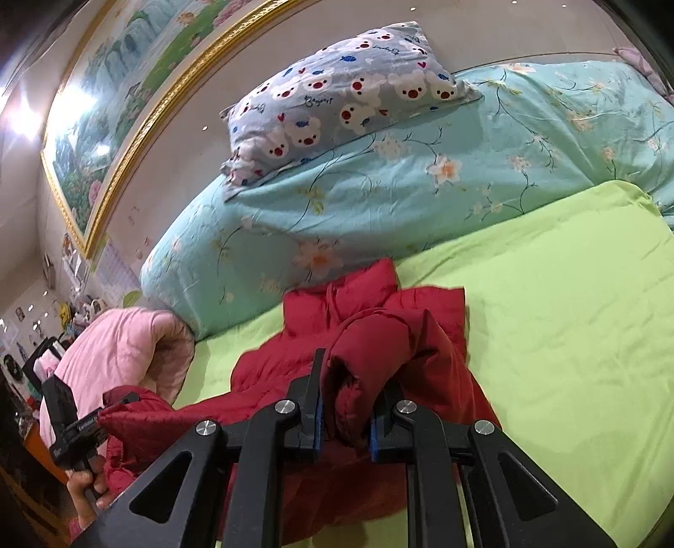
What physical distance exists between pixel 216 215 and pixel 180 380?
56.6cm

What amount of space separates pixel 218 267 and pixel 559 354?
0.711m

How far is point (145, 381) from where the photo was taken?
22.92 inches

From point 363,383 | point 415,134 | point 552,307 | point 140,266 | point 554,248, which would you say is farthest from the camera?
point 140,266

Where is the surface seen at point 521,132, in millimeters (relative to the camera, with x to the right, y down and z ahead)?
(377, -326, 371)

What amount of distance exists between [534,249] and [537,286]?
0.094m

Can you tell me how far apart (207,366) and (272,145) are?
2.084ft

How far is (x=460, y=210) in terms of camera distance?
0.461 meters

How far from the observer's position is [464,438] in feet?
0.209

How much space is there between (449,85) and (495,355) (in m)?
0.488

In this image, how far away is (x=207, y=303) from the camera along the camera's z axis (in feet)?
2.269

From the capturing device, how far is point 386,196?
1.563ft

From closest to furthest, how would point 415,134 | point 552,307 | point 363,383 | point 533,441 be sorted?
point 363,383 < point 533,441 < point 552,307 < point 415,134

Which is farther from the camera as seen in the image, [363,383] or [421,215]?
[421,215]

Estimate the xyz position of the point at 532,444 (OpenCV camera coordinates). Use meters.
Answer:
(0.201, 0.165, 0.179)

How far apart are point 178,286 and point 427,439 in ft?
2.640

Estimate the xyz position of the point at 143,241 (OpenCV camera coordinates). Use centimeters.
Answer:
(-89.9, -21.0, 91.6)

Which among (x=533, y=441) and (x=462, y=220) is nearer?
(x=533, y=441)

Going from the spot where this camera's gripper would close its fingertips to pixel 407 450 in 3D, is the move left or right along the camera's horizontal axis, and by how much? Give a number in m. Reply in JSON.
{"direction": "right", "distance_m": 0.018}

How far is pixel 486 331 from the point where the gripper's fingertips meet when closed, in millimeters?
297

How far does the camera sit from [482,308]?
36.9cm

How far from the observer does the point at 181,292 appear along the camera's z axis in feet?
2.256

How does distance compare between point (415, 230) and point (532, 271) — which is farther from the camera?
point (415, 230)

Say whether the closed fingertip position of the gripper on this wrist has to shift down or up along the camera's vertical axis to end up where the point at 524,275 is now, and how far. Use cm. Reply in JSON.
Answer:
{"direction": "up", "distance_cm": 5.6}

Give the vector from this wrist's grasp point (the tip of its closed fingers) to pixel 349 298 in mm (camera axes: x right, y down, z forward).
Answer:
(15, -16, 363)

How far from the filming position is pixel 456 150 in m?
0.429

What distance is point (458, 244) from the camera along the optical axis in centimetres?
47.2
